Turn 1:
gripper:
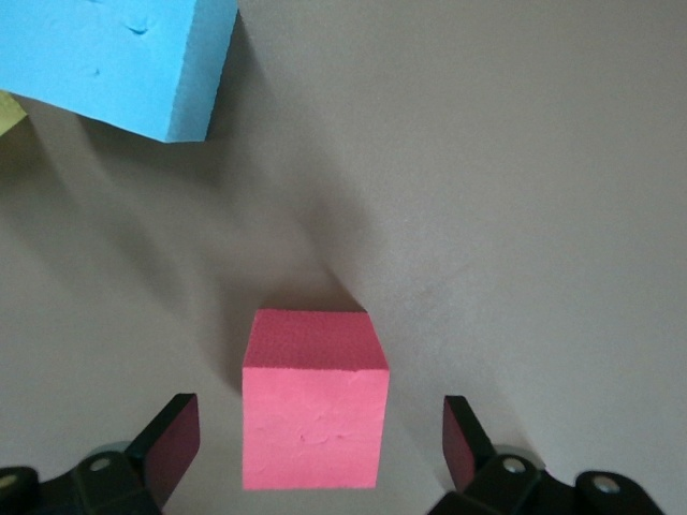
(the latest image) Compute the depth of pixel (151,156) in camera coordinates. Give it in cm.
18.9 cm

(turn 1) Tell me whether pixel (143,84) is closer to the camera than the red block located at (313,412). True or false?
true

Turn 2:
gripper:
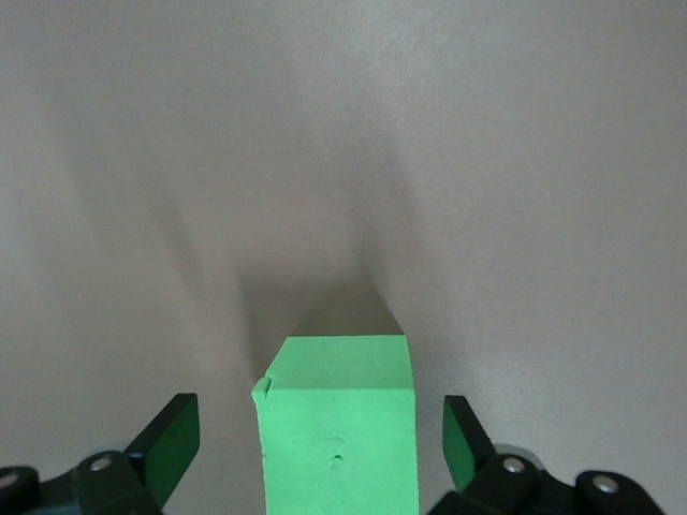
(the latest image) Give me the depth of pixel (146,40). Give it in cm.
19.2 cm

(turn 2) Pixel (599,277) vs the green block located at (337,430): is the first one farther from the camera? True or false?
true

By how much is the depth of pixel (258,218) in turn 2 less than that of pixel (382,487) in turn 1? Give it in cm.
5.3 cm

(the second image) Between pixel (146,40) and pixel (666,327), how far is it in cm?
28.5 cm

